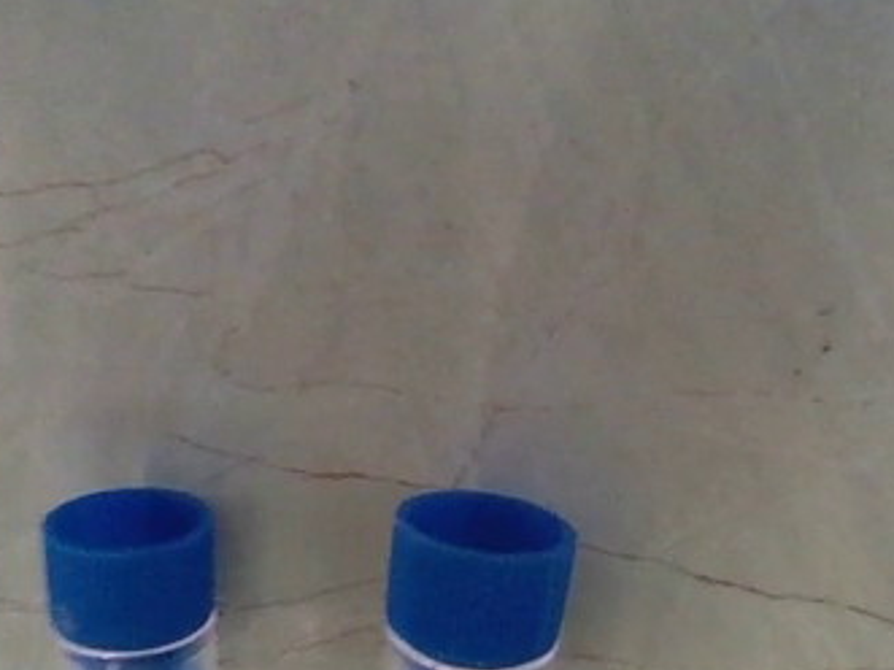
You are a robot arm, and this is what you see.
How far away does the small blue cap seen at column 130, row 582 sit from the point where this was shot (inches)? 3.7 inches
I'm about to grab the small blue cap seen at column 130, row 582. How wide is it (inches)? 0.6 inches
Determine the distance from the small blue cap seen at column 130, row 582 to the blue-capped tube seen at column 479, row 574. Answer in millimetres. 31 millimetres
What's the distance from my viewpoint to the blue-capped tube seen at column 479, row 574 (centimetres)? 8.8 centimetres
